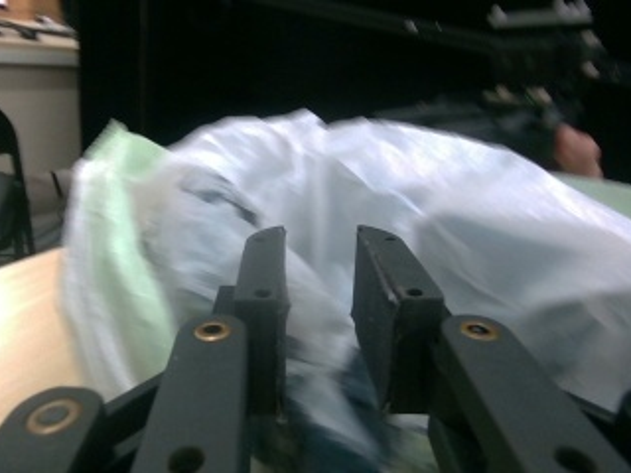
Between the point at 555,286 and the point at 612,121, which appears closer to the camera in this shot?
the point at 555,286

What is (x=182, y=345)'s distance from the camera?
0.06 metres

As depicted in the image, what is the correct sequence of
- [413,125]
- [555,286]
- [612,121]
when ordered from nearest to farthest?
[555,286], [413,125], [612,121]

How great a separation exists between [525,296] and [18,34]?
1840 mm

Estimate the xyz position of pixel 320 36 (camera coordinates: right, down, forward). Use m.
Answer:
(0.012, -0.593, 1.268)

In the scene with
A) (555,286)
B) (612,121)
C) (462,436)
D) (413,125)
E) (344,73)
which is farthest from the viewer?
(344,73)

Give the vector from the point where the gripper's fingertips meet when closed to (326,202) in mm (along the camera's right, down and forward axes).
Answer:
(4, -21, 54)

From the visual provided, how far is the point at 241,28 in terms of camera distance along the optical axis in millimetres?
1376

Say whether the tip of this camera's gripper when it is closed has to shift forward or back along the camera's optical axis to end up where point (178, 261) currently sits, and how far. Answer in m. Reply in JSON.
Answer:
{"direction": "forward", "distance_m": 0.020}

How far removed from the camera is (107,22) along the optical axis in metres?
1.26

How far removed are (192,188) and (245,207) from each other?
2.2 centimetres

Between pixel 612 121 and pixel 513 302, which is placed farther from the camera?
pixel 612 121

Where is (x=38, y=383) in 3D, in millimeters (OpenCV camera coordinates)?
(-256, 136, 372)

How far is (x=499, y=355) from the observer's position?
6.6 cm

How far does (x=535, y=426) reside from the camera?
0.05 metres

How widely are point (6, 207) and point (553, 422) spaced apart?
1285 millimetres

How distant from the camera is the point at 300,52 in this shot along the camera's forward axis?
4.300 feet

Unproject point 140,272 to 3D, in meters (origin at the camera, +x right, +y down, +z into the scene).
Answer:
(-0.057, 0.012, 0.135)

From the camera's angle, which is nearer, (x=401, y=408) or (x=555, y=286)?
(x=401, y=408)

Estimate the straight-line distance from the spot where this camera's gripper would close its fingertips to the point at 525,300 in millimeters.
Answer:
64

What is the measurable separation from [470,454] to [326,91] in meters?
1.34

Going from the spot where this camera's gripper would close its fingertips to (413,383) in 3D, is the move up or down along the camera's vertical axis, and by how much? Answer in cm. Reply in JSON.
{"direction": "down", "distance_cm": 2.0}

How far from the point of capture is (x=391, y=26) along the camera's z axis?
1.16m

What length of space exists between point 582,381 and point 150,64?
5.226 feet

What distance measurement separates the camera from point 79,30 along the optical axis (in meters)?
1.21

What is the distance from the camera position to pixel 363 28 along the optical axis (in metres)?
1.21

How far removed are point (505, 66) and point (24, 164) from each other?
1.70 m
